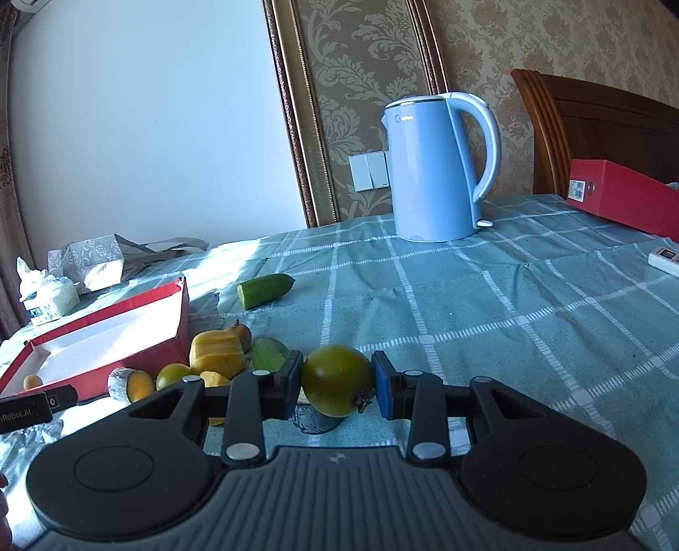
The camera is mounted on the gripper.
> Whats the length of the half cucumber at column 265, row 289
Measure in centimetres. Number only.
7.3
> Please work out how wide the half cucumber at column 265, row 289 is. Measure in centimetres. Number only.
3.4
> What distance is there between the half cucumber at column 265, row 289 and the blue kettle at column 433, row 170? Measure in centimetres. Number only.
30.6
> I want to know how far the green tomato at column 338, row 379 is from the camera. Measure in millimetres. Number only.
121
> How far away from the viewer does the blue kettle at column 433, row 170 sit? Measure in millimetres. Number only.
452
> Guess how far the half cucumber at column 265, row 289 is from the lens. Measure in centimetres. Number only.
37.9
